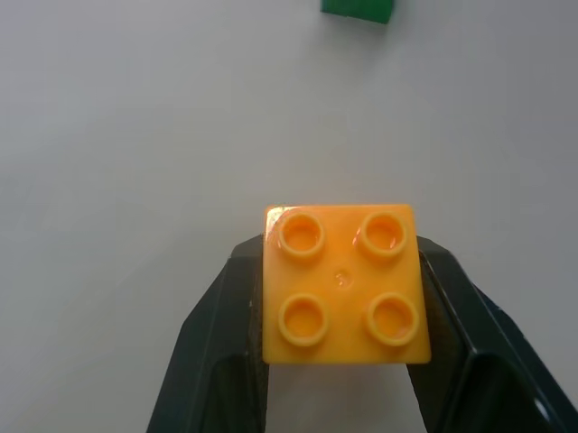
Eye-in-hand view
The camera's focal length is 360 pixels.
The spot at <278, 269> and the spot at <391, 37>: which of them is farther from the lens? the spot at <391, 37>
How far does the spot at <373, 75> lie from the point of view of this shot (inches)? about 5.7 inches
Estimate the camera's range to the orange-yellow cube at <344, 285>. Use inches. about 2.9 inches
